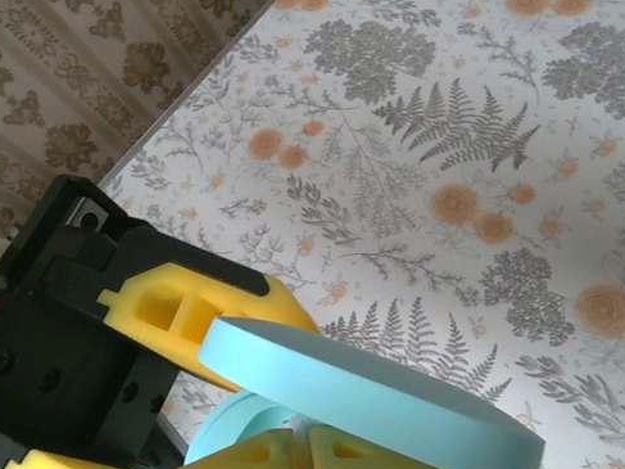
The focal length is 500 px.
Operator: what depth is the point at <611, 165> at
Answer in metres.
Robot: 0.429 metres
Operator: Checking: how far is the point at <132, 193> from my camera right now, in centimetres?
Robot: 58.8 centimetres
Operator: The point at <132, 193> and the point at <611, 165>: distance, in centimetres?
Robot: 49.0 centimetres
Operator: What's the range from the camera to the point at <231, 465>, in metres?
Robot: 0.073 metres
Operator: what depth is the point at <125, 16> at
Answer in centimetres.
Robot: 59.6 centimetres
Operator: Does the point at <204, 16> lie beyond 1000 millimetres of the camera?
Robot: nope
